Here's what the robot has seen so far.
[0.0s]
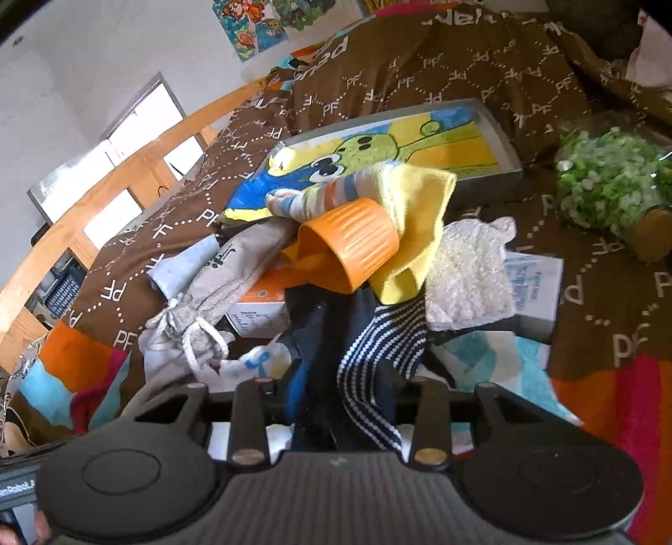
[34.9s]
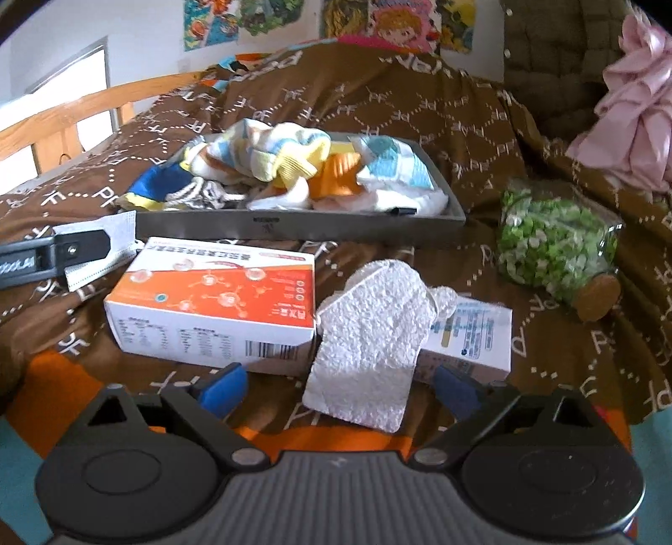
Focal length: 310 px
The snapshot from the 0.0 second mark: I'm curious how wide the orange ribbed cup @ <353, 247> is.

About 0.043 m.

